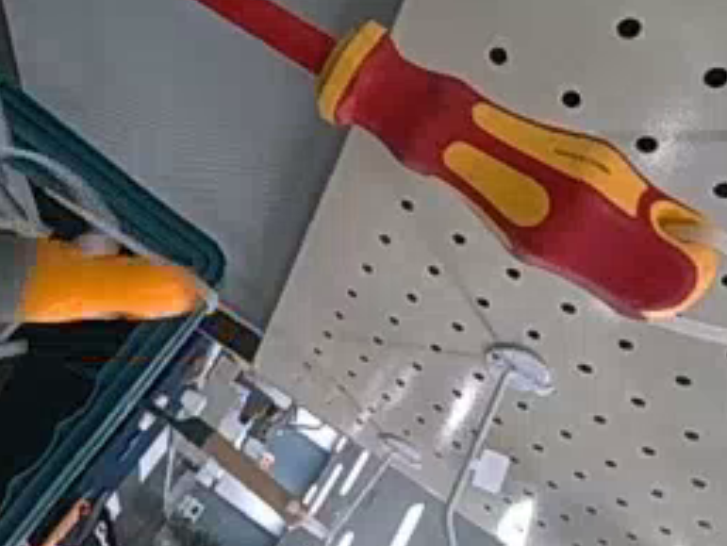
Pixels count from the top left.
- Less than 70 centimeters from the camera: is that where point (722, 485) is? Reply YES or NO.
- YES
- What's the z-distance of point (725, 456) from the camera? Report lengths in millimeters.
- About 312 millimeters.
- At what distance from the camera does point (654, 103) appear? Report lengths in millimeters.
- Estimated at 212 millimeters.
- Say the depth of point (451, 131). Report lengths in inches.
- 5.7 inches from the camera.
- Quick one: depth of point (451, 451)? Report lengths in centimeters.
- I'd say 44.6 centimeters.
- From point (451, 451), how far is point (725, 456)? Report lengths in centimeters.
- Around 17.7 centimeters, point to point.
